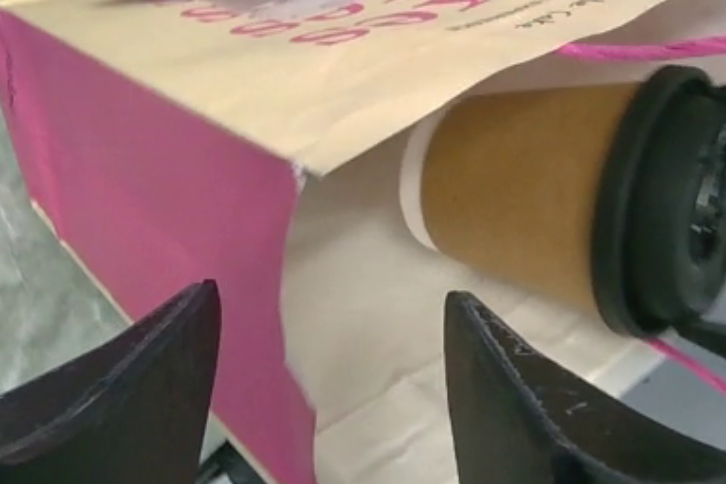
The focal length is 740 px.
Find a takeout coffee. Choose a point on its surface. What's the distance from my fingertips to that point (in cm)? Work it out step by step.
Where the fingertips would meet: at (330, 302), depth ≈ 14.9 cm
Takeout coffee: at (599, 198), depth ≈ 21.3 cm
Ahead = object depth - fingertip depth = 21.3 - 14.9 = 6.4 cm
Right of the fingertips ≈ 7.5 cm
Down from the fingertips ≈ -2.2 cm
Distance = sqrt(ahead^2 + right^2 + down^2) = sqrt(6.4^2 + 7.5^2 + (-2.2)^2) = 10.1 cm
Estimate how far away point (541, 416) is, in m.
0.083
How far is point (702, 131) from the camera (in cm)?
21.1
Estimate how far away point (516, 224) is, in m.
0.240
